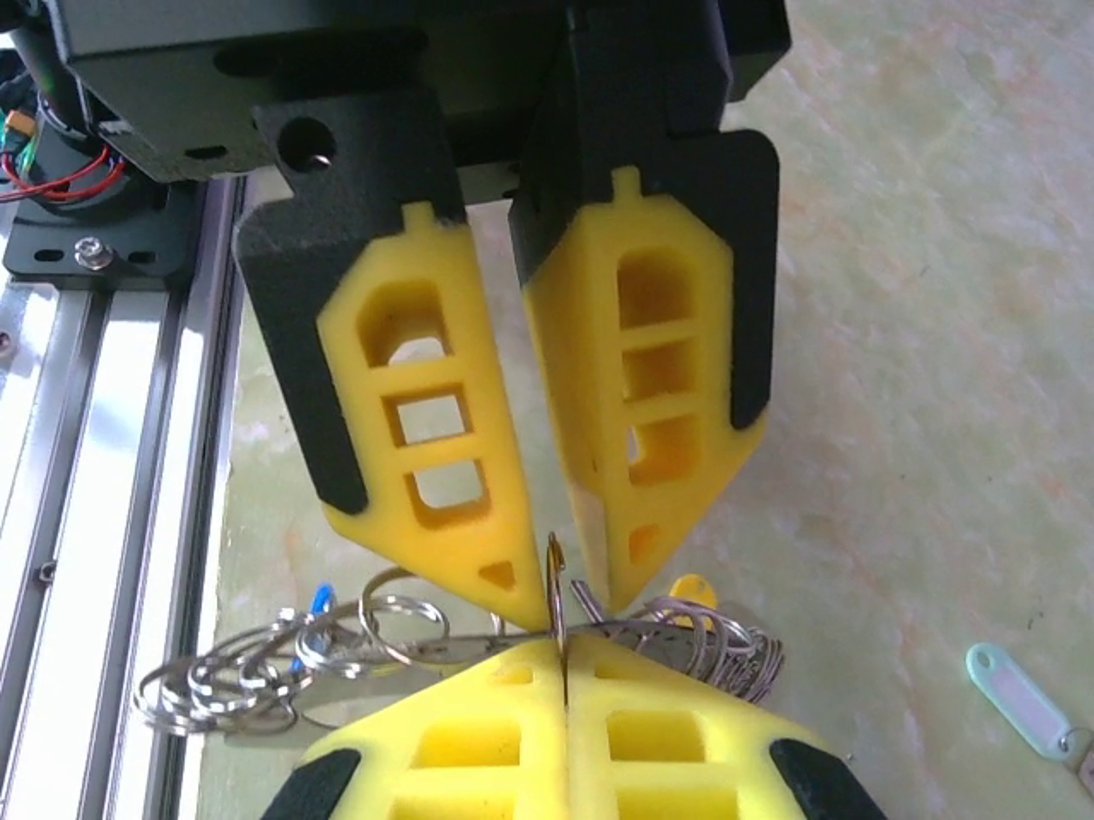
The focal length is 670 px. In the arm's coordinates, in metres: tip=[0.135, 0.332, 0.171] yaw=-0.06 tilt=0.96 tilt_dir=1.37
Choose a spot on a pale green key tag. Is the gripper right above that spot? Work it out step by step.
Pale green key tag: pixel (997, 675)
Spot straight below the gripper: (476, 741)
Gap right in the image ~ 0.213 m
Gap up in the image ~ 0.023 m
Image right, in the arm's axes = (cos(yaw), sin(yaw)) = (cos(-0.06), sin(-0.06)) = (0.998, -0.060)
Image up, in the arm's axes = (-sin(yaw), cos(yaw)) = (0.060, 0.998)
Move = gap right * image right + gap up * image up = 0.213 * (0.998, -0.060) + 0.023 * (0.060, 0.998) = (0.214, 0.010) m
Goal = tip + move = (0.135, 0.332) + (0.214, 0.010) = (0.349, 0.342) m
Distance to move = sqrt(0.214**2 + 0.010**2) = 0.214 m
Lined up (within 0.02 m)? 0.214 >= 0.02, so no
